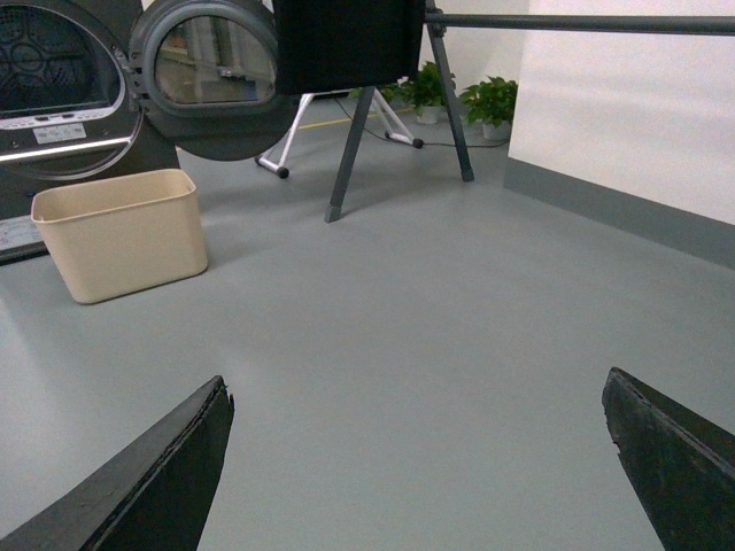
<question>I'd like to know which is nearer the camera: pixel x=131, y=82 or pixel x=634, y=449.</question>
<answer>pixel x=634, y=449</answer>
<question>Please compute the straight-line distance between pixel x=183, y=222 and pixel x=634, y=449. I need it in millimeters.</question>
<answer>1188 millimeters</answer>
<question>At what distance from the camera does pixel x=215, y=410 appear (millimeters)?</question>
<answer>91 millimeters</answer>
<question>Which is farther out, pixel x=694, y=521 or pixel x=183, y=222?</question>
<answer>pixel x=183, y=222</answer>
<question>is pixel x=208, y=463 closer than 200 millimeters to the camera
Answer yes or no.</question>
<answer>yes</answer>
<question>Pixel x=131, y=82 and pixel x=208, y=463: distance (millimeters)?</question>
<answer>1438 millimeters</answer>
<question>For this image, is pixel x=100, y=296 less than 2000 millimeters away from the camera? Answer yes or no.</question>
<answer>yes</answer>
